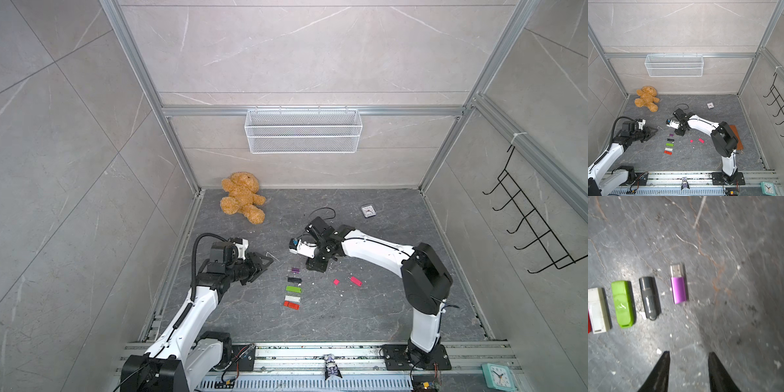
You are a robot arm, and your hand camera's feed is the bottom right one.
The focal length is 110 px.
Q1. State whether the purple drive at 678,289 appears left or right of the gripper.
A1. left

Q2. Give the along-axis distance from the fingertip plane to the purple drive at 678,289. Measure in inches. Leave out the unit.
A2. 2.8

